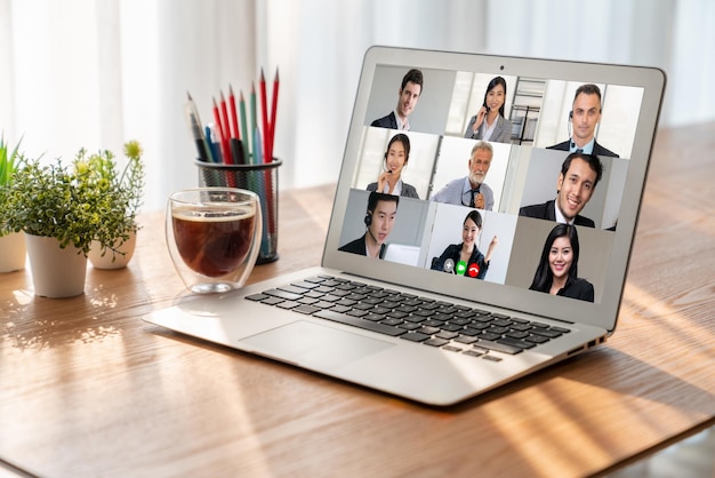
Estimate how far from the lens the laptop keyboard is.
A) 0.8 metres
B) 0.5 metres
C) 1.2 metres
D) 1.8 metres
Answer:
C
Estimate how far from the lens the spacebar key is.
A) 0.8 metres
B) 0.5 metres
C) 1.2 metres
D) 0.3 metres
Answer:
C
Estimate how far from the lens the red pencil at pixel <273, 116> is.
A) 2.6 metres
B) 1.4 metres
C) 4.8 metres
D) 9.0 metres
Answer:
B
Estimate how far from the lens the glass mug is.
A) 1.3 metres
B) 4.4 metres
C) 0.7 metres
D) 2.4 metres
Answer:
A
Estimate how far from the lens the pencil holder is.
A) 0.8 metres
B) 1.4 metres
Answer:
B
